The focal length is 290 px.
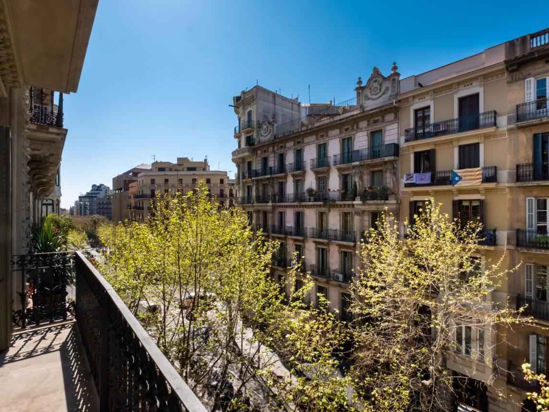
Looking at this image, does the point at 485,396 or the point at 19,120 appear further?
the point at 485,396

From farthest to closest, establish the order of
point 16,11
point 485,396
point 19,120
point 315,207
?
point 315,207
point 485,396
point 19,120
point 16,11

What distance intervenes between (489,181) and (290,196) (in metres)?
14.1

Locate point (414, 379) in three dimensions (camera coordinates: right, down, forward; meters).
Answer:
(4.77, 5.92, 9.75)

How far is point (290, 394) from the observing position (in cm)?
828

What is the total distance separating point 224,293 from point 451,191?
12525mm

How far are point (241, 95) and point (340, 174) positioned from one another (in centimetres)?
1523

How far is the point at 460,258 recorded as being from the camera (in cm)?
1252

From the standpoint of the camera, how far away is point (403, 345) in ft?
36.3

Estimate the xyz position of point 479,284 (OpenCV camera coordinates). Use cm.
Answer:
(920, 351, 1272)

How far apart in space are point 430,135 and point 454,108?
5.44 ft

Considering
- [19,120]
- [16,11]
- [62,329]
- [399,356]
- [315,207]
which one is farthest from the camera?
[315,207]

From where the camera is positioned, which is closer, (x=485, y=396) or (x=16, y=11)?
(x=16, y=11)

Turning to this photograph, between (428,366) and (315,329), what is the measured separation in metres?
4.04

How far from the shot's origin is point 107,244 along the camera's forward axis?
59.3ft

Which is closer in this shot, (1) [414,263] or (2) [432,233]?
(2) [432,233]

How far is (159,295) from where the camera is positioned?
35.8ft

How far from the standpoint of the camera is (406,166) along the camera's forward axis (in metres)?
16.9

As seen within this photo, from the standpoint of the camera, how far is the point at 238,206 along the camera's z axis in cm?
3010

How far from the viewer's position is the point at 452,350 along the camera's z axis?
1425cm

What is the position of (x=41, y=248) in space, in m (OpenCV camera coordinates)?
(-7.53, 1.37, 9.67)

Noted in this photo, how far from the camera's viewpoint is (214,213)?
12.3 metres

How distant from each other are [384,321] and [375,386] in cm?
397
